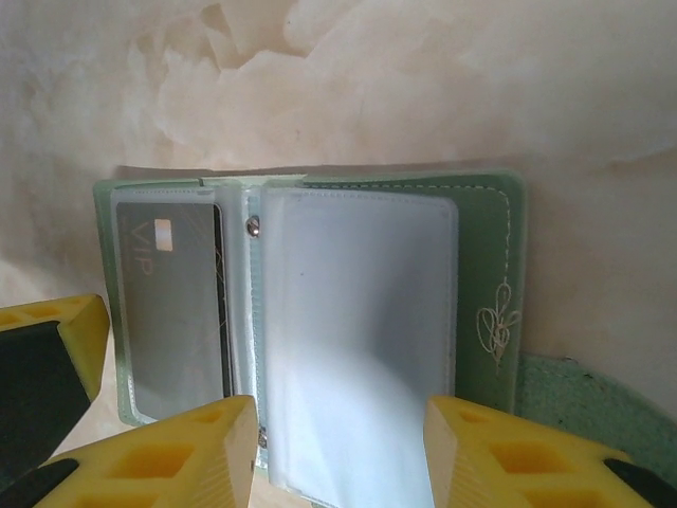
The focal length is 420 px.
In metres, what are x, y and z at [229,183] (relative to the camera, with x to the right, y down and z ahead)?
(-0.035, -0.024, 0.134)

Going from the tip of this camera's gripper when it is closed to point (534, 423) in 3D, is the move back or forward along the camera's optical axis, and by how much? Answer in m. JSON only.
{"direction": "back", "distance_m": 0.018}

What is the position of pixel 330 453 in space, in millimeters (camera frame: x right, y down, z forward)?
(-2, 58, 123)

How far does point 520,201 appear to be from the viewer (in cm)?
9.1

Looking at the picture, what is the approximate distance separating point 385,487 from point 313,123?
103mm

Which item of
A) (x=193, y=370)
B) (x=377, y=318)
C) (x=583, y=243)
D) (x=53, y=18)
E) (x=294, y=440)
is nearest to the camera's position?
(x=583, y=243)

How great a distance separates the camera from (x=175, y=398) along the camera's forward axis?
0.163 m

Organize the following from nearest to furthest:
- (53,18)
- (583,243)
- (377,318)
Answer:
(583,243)
(377,318)
(53,18)

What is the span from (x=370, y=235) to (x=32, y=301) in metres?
0.229

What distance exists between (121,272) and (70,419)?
5.6cm

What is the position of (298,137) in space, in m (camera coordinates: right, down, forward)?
(-0.012, -0.035, 0.120)

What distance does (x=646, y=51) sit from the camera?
76 millimetres

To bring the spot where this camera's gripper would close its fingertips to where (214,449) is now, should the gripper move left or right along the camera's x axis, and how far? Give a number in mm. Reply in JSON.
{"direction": "left", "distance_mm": 21}

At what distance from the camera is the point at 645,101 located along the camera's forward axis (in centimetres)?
7.7

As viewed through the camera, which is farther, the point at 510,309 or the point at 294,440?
the point at 294,440

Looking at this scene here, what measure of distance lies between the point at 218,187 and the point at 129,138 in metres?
0.061

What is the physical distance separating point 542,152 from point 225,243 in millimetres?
93

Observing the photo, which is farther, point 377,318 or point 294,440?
point 294,440

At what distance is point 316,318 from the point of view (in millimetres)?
117

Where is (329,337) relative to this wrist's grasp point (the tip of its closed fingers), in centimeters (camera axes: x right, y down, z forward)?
(-0.3, -1.4, 2.2)

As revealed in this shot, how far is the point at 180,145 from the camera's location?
14.9cm

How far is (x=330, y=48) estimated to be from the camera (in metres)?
0.111

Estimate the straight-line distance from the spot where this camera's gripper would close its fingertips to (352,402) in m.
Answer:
0.023

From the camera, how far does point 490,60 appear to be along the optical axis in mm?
90

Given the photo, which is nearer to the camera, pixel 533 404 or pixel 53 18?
pixel 533 404

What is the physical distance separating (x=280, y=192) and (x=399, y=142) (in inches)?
1.42

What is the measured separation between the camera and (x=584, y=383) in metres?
0.089
